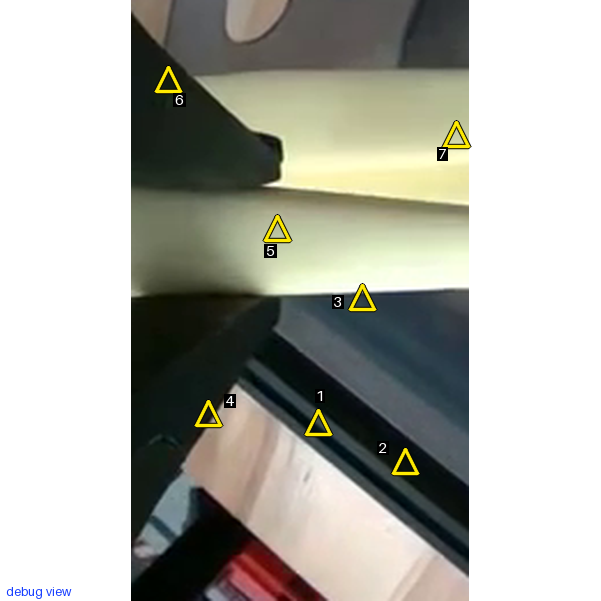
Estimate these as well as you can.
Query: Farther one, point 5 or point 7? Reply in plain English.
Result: That would be point 7.
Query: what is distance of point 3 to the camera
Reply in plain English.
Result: Its depth is about 25 cm.
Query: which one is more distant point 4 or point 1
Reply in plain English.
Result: Point 1 is deeper.
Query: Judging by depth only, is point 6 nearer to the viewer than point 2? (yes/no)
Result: yes
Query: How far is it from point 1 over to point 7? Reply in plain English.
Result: 17 cm or so.
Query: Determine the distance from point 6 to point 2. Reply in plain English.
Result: Best guess: 21 cm.
